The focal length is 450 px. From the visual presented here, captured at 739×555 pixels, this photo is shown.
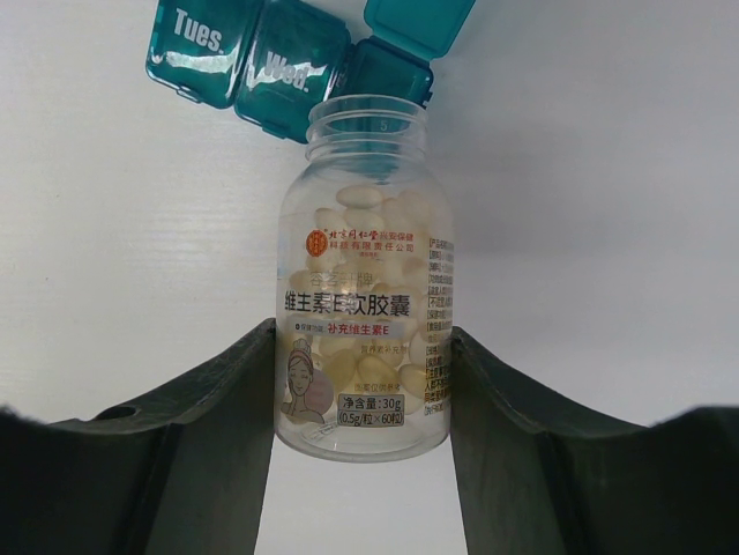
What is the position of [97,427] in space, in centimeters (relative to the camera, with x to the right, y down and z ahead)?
(-3.7, 2.0, 6.0)

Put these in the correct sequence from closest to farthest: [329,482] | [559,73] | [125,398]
[559,73]
[125,398]
[329,482]

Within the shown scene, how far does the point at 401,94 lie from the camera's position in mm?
147

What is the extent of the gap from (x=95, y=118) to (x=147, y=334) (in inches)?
3.81

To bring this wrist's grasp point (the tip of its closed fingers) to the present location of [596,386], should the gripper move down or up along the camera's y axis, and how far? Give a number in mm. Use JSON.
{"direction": "down", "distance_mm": 37}

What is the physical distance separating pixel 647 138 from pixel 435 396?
0.136 meters

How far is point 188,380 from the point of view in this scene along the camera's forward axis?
0.094 metres

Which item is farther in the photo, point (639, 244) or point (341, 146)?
point (639, 244)

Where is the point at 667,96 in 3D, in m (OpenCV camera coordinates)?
(0.110, -0.067, 0.166)

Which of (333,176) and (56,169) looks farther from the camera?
(56,169)

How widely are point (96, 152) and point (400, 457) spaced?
0.530 ft

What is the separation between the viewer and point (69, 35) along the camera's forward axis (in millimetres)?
158

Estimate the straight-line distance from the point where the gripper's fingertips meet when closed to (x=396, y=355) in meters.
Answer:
0.042

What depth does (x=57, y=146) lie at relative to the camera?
175 mm

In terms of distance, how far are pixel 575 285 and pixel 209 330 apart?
16.8 cm

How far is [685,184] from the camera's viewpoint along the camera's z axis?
180 mm

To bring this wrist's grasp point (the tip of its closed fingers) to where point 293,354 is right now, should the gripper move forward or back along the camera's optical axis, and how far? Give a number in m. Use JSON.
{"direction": "back", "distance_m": 0.036}

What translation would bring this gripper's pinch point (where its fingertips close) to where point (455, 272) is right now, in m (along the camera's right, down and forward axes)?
(0.040, -0.020, 0.048)

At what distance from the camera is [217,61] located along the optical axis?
0.467 ft

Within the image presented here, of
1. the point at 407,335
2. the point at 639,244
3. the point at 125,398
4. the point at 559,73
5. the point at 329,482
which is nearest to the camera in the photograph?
the point at 407,335

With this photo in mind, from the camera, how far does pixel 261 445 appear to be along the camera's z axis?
11.7 centimetres

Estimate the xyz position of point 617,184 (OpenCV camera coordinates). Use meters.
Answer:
(0.099, -0.037, 0.180)

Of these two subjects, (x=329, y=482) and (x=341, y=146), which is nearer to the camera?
(x=341, y=146)

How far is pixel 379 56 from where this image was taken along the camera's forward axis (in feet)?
0.469

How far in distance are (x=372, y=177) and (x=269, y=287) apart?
0.103 m

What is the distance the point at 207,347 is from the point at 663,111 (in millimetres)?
216

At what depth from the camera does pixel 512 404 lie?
8.0cm
